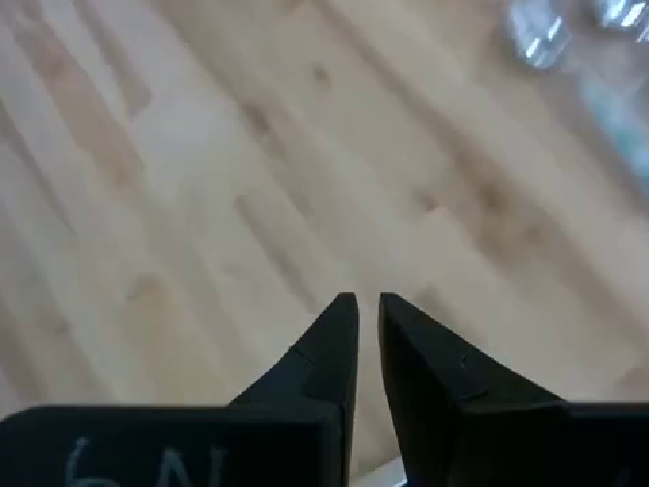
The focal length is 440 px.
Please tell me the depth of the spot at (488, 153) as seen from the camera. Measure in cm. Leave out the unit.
33.9
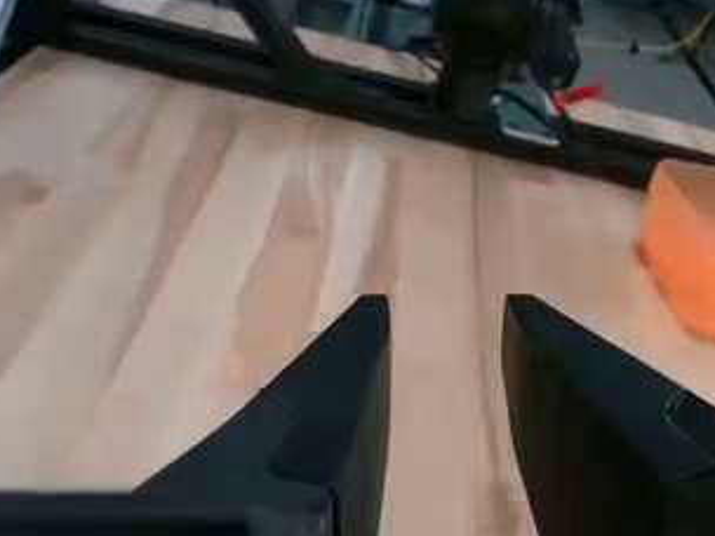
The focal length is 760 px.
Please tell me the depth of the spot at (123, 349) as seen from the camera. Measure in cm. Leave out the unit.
39.3
